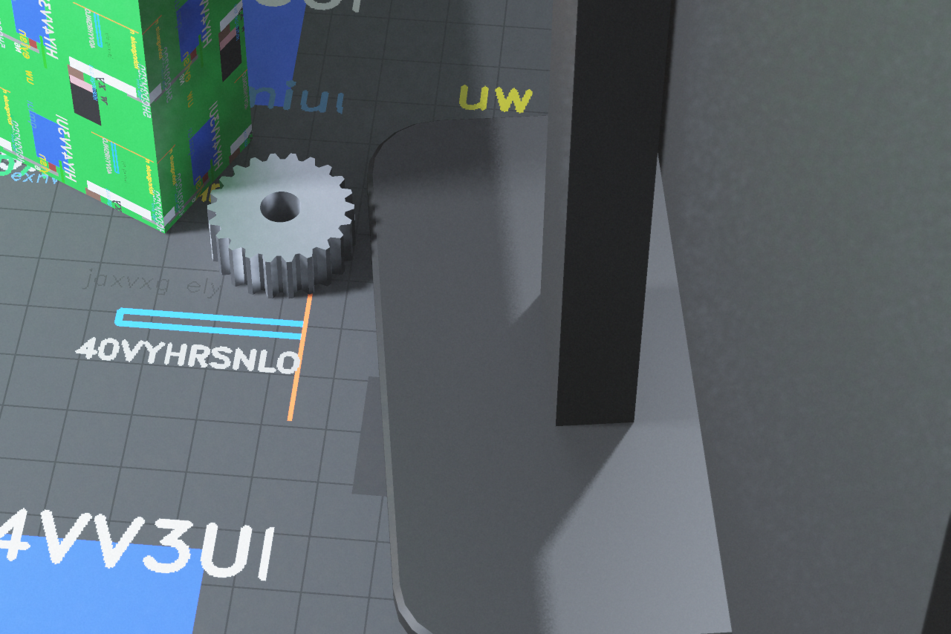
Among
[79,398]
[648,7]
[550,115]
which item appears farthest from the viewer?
[79,398]

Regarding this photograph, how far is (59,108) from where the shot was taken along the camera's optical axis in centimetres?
92.9

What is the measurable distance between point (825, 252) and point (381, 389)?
368 millimetres

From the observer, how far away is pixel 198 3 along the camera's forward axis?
0.897 meters

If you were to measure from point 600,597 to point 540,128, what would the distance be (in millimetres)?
195

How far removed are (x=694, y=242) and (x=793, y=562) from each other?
15.3 centimetres

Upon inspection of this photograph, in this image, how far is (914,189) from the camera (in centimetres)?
45.8

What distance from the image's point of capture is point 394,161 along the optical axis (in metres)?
0.956

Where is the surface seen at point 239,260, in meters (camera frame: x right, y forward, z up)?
(-0.078, 0.923, 0.019)

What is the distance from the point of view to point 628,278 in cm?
83.0

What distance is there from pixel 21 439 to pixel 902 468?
46.7cm

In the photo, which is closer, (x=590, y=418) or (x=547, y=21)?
(x=590, y=418)

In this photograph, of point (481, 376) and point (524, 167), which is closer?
point (481, 376)

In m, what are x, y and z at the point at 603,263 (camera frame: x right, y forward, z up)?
(0.038, 0.824, 0.016)

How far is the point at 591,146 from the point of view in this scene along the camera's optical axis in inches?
30.90

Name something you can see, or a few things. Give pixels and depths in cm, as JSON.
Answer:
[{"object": "gear", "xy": [281, 226], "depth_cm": 92.5}]

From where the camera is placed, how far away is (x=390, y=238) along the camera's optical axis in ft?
3.063

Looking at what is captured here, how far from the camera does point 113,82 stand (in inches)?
35.46
